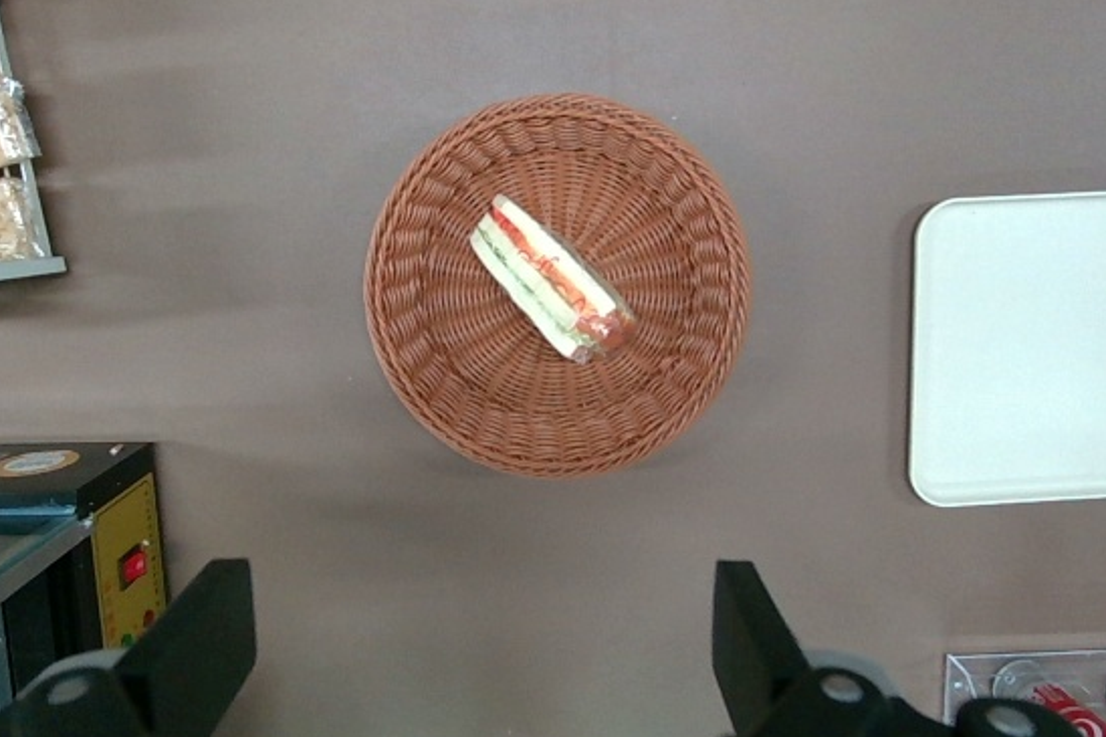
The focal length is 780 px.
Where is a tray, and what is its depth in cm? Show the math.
Pixel: (1052, 299)
Opposite edges: (1049, 194), (1049, 499)
Size in pixels = 499 − 194 = 305 px
True size ≈ 25.4 cm
Depth = focal length × true size ÷ size in pixels = 780 × 25.4 ÷ 305 = 65.0 cm
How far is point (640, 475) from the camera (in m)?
0.649
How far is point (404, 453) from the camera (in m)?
0.643
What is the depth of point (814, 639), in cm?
72.3
